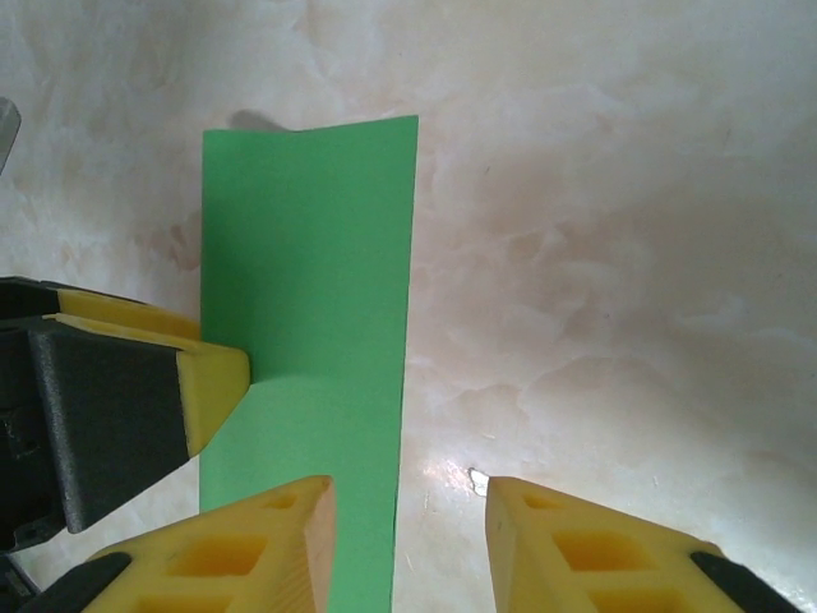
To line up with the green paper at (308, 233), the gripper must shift left.
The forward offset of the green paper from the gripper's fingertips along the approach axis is 10.3 cm.
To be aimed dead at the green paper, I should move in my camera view up.
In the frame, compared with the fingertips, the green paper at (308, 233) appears higher.
